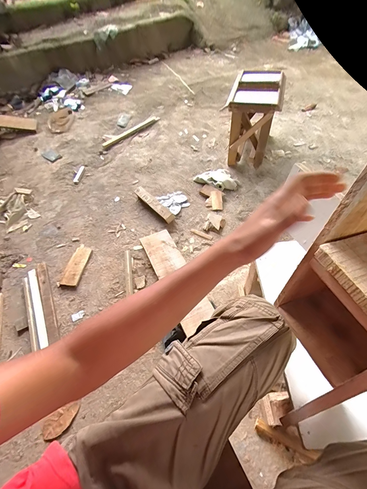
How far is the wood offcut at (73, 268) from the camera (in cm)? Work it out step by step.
Endpoints: (84, 246), (66, 287)
True size ≈ 17.3 cm
Size in the image = √((84 − 66)² + (287 − 246)²) = 45 px
Focal length ≈ 250 px
Distance from the camera = focal length × true size ÷ size in the image = 250 × 17.3 ÷ 45 = 96.1 cm
